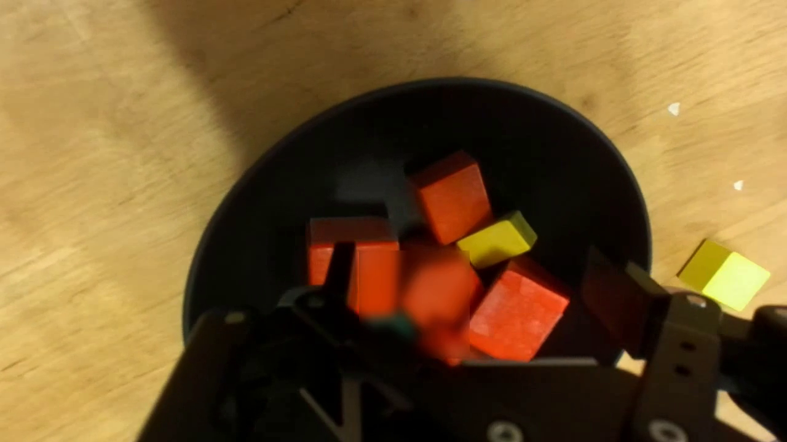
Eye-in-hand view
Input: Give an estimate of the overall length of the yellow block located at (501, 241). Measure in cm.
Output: 3.1 cm
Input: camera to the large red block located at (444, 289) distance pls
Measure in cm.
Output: 19.9 cm
